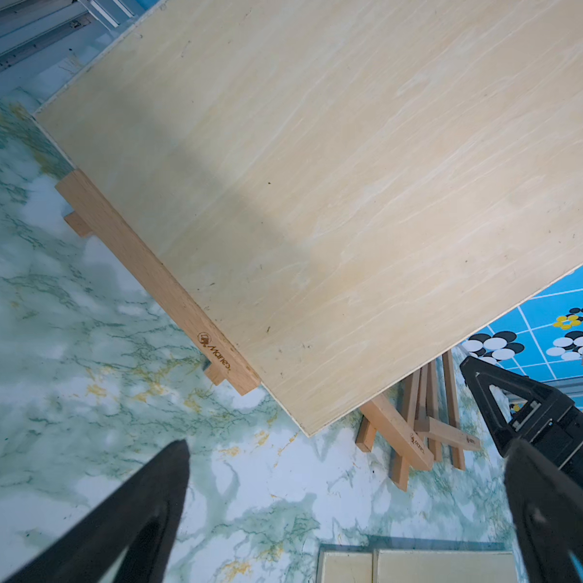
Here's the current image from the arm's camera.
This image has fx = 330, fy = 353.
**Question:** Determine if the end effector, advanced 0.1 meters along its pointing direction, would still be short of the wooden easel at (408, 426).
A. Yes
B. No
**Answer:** A.

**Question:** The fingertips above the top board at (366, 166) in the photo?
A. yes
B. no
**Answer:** B.

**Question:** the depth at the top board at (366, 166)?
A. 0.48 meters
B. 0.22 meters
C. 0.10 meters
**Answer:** B.

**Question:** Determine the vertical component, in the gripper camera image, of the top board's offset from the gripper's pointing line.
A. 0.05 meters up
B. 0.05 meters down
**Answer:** A.

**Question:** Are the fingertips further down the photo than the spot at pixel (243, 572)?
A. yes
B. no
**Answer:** B.

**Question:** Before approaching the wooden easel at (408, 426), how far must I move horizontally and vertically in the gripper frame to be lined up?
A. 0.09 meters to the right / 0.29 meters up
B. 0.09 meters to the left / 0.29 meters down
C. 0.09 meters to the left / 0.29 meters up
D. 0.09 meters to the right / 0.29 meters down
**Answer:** D.

